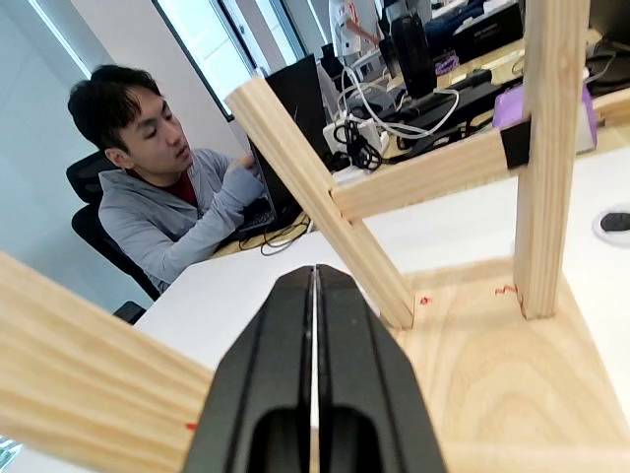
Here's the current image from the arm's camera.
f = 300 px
**Question:** 90 cm — is the surface at 226,261 closer than that to the camera?
**Answer:** yep

**Question:** What is the depth value of the surface at 558,167? In cm, please.
**Answer:** It's 14.7 cm away.

**Question:** Tell me the distance from the camera to the surface at 166,178. In cm, please.
**Answer:** Roughly 82.8 cm.

**Question:** I'd like to know the distance between the surface at 161,169 and the surface at 558,167. In cm, please.
**Answer:** approx 83.5 cm

**Question:** Need to know if the surface at 161,169 is further from the camera than the surface at 510,340.
**Answer:** yep

**Question:** Range to the surface at 522,159? In cm, please.
**Answer:** It's about 15.5 cm away.

